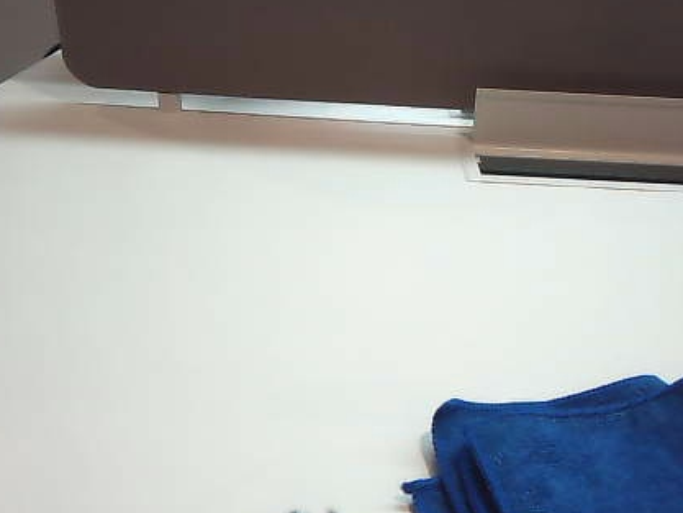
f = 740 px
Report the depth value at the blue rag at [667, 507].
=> ~0.300 meters.
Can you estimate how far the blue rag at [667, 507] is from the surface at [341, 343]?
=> ~0.188 meters.
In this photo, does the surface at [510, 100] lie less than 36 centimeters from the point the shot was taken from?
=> No.
